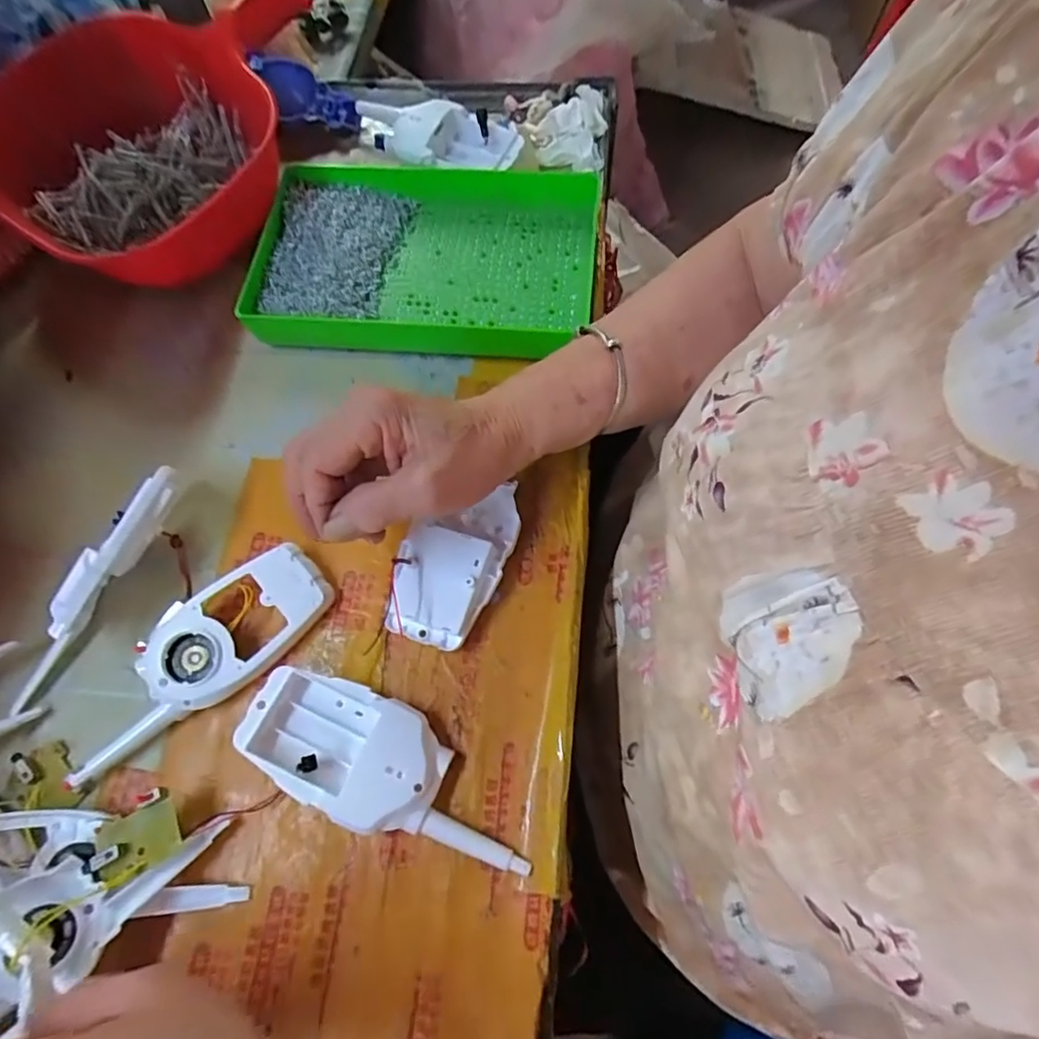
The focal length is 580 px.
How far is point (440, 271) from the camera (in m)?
0.41
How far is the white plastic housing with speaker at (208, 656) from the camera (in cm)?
33.8
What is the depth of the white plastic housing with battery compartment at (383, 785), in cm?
31.2
